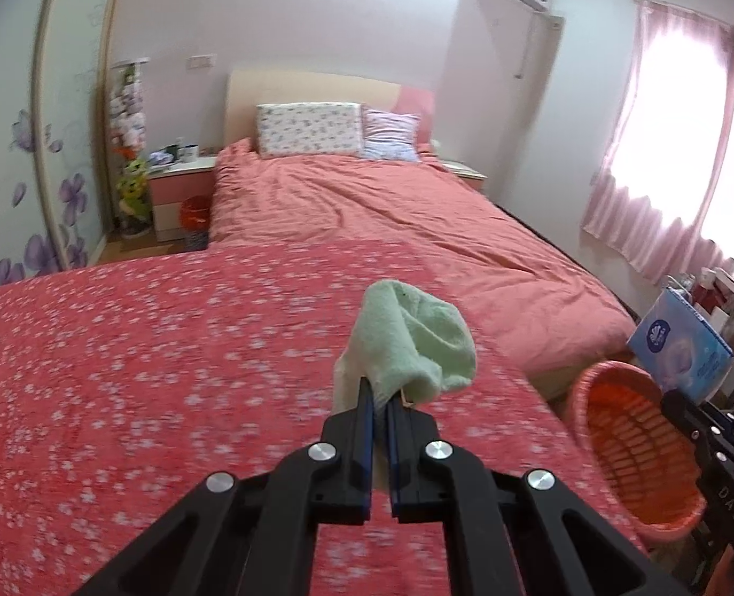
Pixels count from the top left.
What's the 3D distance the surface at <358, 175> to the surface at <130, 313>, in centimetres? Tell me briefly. Best guess: 152.9 centimetres.
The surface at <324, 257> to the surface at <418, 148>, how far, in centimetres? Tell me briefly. Roughly 209.2 centimetres in a straight line.
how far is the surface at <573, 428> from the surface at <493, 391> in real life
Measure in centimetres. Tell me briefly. Close to 10.9 centimetres.
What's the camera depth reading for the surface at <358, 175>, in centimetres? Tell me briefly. 165.6 centimetres from the camera.
